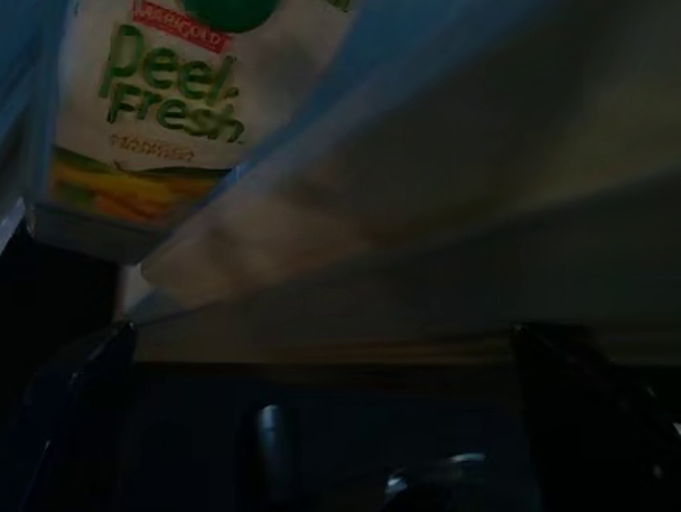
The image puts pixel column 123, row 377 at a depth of 10 cm.
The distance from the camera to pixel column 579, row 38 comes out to 8 cm.
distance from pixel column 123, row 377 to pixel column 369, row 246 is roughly 5 cm
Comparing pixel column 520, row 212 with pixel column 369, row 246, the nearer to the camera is pixel column 520, row 212.
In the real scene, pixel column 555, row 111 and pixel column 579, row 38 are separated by 1 cm, point to point.
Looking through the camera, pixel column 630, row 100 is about 8 cm away.
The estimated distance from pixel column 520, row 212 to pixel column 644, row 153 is 2 cm.
